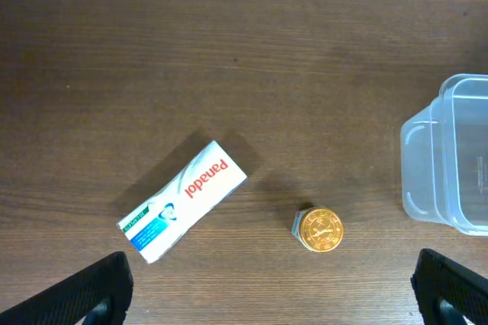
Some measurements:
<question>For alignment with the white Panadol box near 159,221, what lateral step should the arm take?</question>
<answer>Left by 4.2 in.</answer>
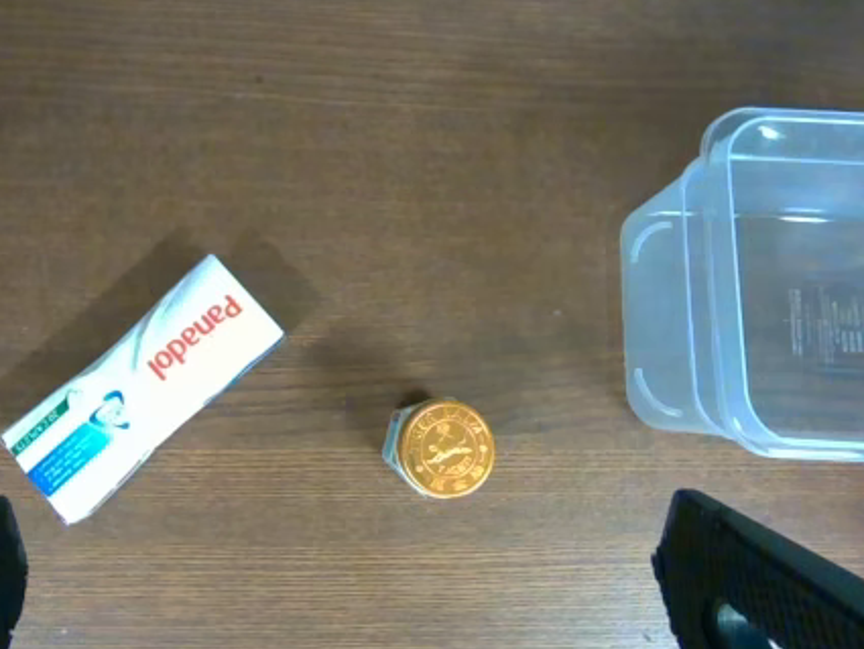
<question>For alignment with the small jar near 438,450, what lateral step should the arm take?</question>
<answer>Right by 1.4 in.</answer>
